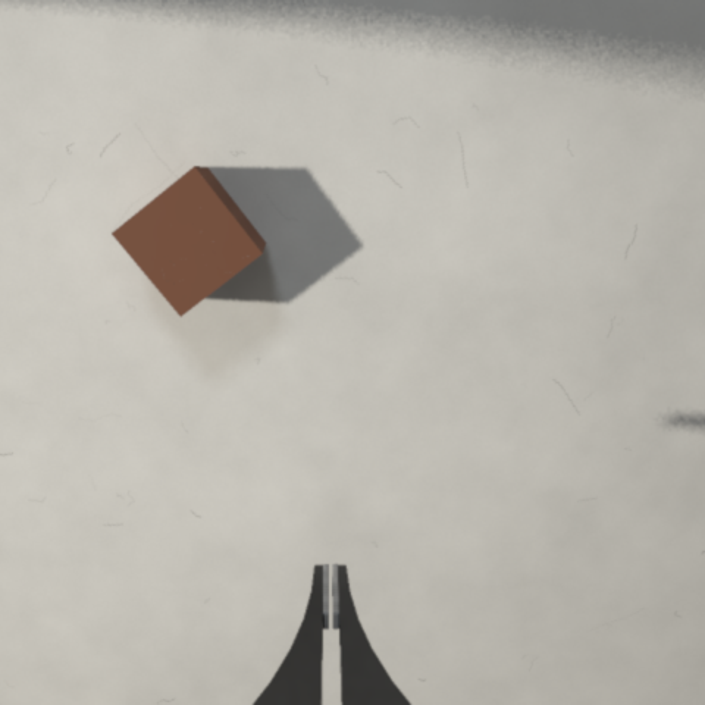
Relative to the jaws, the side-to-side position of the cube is 5.0 cm to the left.
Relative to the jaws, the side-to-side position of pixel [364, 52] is 1.3 cm to the right.
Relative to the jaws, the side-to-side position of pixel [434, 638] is 5.2 cm to the right.
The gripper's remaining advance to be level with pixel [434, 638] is 14.4 cm.
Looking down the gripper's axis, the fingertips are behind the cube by 9.7 cm.
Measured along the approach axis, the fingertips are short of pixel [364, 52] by 13.7 cm.
